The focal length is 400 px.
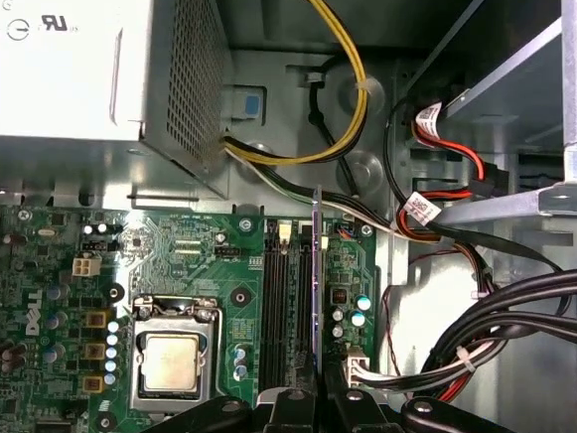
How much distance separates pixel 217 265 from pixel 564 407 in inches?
9.62

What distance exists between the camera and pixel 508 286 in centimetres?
18.1

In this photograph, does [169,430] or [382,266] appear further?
[382,266]

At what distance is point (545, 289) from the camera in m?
0.167

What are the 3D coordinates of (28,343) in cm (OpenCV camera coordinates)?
(-15.4, 7.5, 23.2)

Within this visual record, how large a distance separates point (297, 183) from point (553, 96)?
0.466 feet

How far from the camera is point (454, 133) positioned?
0.688ft

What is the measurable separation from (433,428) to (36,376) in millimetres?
233

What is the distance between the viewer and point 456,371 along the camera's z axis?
0.180 metres

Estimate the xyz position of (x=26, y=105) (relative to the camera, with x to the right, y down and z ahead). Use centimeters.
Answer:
(-6.5, -2.8, 9.7)

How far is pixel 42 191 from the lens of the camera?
0.244 m

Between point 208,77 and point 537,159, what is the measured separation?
21.2 centimetres

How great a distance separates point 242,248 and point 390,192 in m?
0.099

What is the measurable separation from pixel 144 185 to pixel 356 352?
0.473ft

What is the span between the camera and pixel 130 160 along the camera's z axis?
0.406 feet

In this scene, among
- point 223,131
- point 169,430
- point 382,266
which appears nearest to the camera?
point 169,430

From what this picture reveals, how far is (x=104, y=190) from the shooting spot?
0.722ft

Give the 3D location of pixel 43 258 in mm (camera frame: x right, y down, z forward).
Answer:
(-147, 25, 235)

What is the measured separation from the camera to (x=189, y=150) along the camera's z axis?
14.7 centimetres

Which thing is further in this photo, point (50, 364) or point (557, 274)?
point (50, 364)

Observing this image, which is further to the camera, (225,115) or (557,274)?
(225,115)

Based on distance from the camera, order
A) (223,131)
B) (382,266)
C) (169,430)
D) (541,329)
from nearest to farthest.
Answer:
(169,430)
(541,329)
(223,131)
(382,266)

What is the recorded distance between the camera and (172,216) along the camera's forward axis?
238 millimetres
